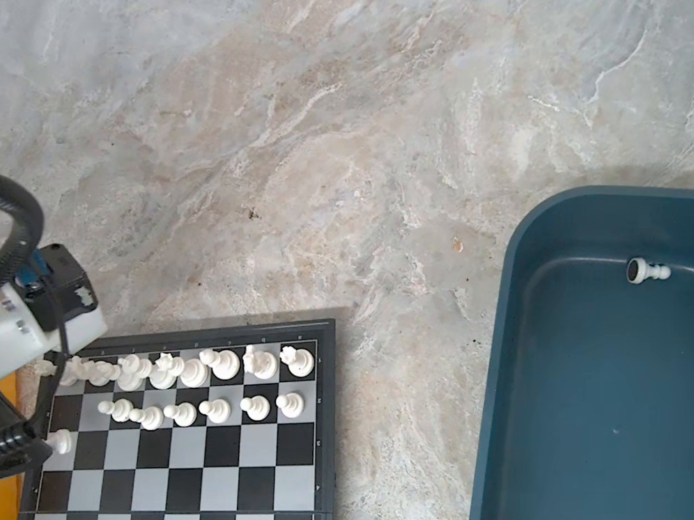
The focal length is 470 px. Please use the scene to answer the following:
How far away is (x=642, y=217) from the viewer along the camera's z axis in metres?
0.284

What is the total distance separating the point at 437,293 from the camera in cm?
34.8

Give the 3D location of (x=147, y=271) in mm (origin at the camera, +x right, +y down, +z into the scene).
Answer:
(-173, 13, 429)

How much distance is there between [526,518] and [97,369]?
0.329 m

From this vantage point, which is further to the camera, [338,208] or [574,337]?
[338,208]

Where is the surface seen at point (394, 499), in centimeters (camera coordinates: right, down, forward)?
(3.2, 15.4, 30.0)

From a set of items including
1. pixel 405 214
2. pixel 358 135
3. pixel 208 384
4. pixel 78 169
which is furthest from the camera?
pixel 78 169

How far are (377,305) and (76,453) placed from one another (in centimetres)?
25.3

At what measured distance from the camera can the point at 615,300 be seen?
0.311 metres

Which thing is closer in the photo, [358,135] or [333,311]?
[333,311]

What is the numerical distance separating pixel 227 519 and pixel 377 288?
0.187 metres

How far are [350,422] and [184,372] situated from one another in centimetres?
12.6

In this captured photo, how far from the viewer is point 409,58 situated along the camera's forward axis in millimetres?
434

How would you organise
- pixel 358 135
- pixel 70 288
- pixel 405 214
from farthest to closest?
pixel 358 135, pixel 405 214, pixel 70 288

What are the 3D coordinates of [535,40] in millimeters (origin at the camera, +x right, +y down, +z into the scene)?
(156, -164, 405)

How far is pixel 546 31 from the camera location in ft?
1.333

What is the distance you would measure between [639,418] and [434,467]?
5.39 inches

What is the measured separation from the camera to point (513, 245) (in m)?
0.278

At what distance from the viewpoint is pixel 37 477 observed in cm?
35.8

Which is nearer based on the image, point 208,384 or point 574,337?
point 574,337

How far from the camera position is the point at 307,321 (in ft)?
1.127

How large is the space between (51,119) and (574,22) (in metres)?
0.505

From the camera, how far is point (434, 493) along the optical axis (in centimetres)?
29.5
